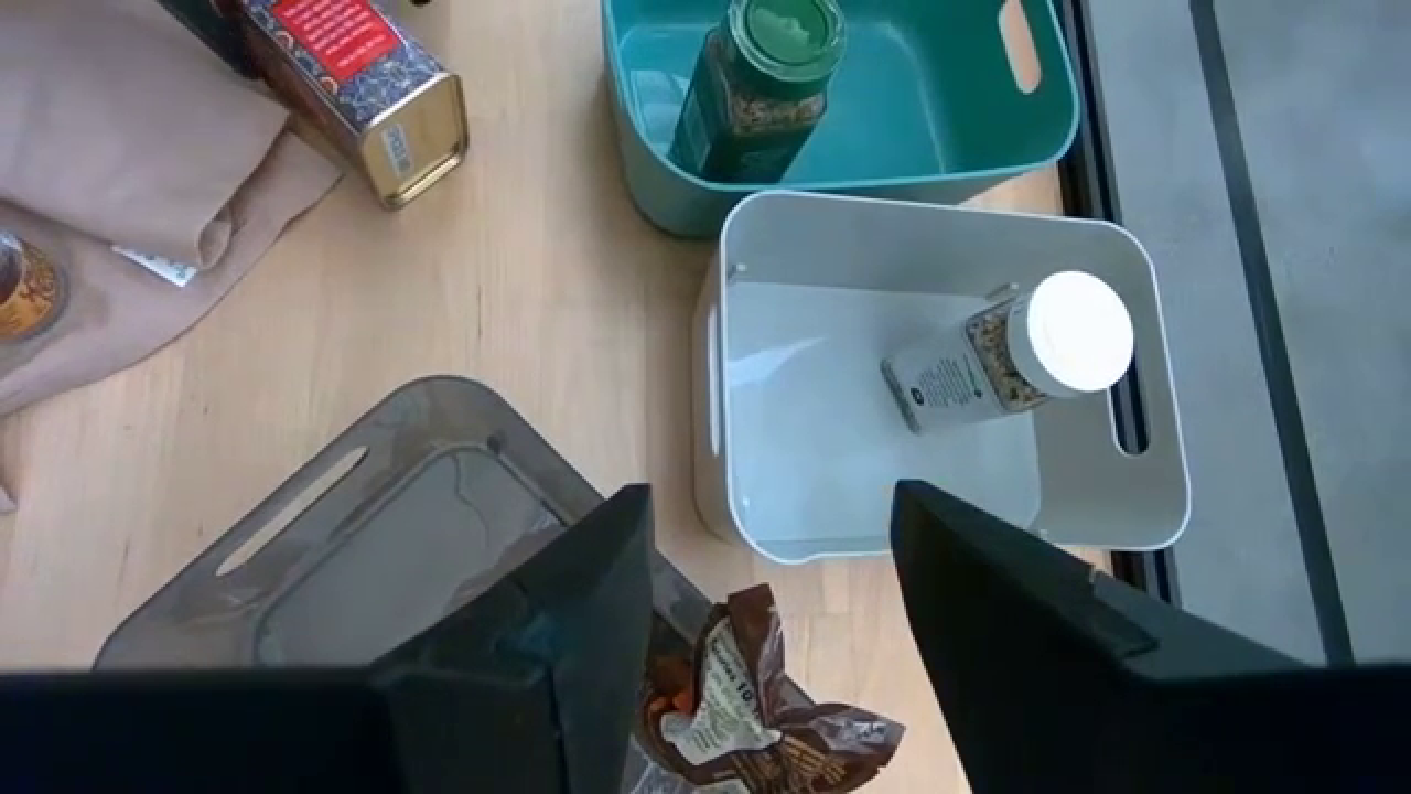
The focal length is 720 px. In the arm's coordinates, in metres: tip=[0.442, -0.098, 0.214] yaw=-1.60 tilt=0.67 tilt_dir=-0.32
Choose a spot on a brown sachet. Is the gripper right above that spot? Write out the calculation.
Brown sachet: at (746, 742)
Going straight down, the gripper lands at: (620, 569)
Offset right in the image ≈ 0.035 m
Offset up in the image ≈ -0.057 m
Image right, in the arm's axes = (cos(yaw), sin(yaw)) = (cos(-1.60), sin(-1.60)) = (-0.029, -1.000)
Image up, in the arm's axes = (-sin(yaw), cos(yaw)) = (1.000, -0.029)
Move = offset right × image right + offset up × image up = 0.035 × (-0.029, -1.000) + (-0.057) × (1.000, -0.029) = (-0.058, -0.033) m
Target = tip + move = (0.442, -0.098) + (-0.058, -0.033) = (0.384, -0.131) m
Length of the move = √((-0.058)² + (-0.033)²) = 0.067 m
Lined up (within 0.02 m)? 0.067 ≥ 0.02, so no
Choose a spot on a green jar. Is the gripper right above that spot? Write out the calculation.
Green jar: at (772, 54)
Going straight down, the gripper lands at: (620, 569)
Offset right in the image ≈ 0.034 m
Offset up in the image ≈ 0.173 m
Image right, in the arm's axes = (cos(yaw), sin(yaw)) = (cos(-1.60), sin(-1.60)) = (-0.029, -1.000)
Image up, in the arm's axes = (-sin(yaw), cos(yaw)) = (1.000, -0.029)
Move = offset right × image right + offset up × image up = 0.034 × (-0.029, -1.000) + 0.173 × (1.000, -0.029) = (0.172, -0.039) m
Target = tip + move = (0.442, -0.098) + (0.172, -0.039) = (0.614, -0.137) m
Length of the move = √(0.172² + (-0.039)²) = 0.176 m
Lined up (within 0.02 m)? 0.176 ≥ 0.02, so no
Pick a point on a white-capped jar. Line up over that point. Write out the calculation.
White-capped jar: at (1041, 349)
Going straight down, the gripper lands at: (620, 569)
Offset right in the image ≈ 0.135 m
Offset up in the image ≈ 0.074 m
Image right, in the arm's axes = (cos(yaw), sin(yaw)) = (cos(-1.60), sin(-1.60)) = (-0.029, -1.000)
Image up, in the arm's axes = (-sin(yaw), cos(yaw)) = (1.000, -0.029)
Move = offset right × image right + offset up × image up = 0.135 × (-0.029, -1.000) + 0.074 × (1.000, -0.029) = (0.070, -0.137) m
Target = tip + move = (0.442, -0.098) + (0.070, -0.137) = (0.512, -0.235) m
Length of the move = √(0.070² + (-0.137)²) = 0.154 m
Already lined up (within 0.02 m)? 0.154 ≥ 0.02, so no
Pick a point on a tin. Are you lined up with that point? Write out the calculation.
Tin: at (345, 67)
Going straight down, the gripper lands at: (620, 569)
Offset right in the image ≈ -0.116 m
Offset up in the image ≈ 0.172 m
Image right, in the arm's axes = (cos(yaw), sin(yaw)) = (cos(-1.60), sin(-1.60)) = (-0.029, -1.000)
Image up, in the arm's axes = (-sin(yaw), cos(yaw)) = (1.000, -0.029)
Move = offset right × image right + offset up × image up = -0.116 × (-0.029, -1.000) + 0.172 × (1.000, -0.029) = (0.175, 0.111) m
Target = tip + move = (0.442, -0.098) + (0.175, 0.111) = (0.617, 0.013) m
Length of the move = √(0.175² + 0.111²) = 0.207 m
Lined up (within 0.02 m)? 0.207 ≥ 0.02, so no
